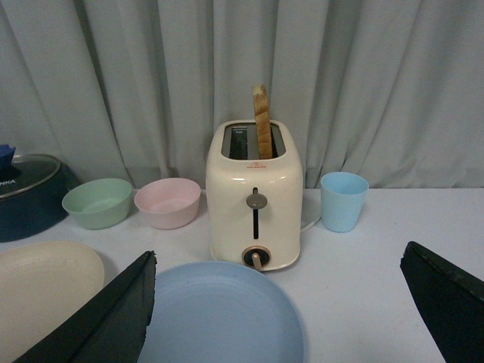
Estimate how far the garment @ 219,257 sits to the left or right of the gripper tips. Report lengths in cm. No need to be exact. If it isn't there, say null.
null
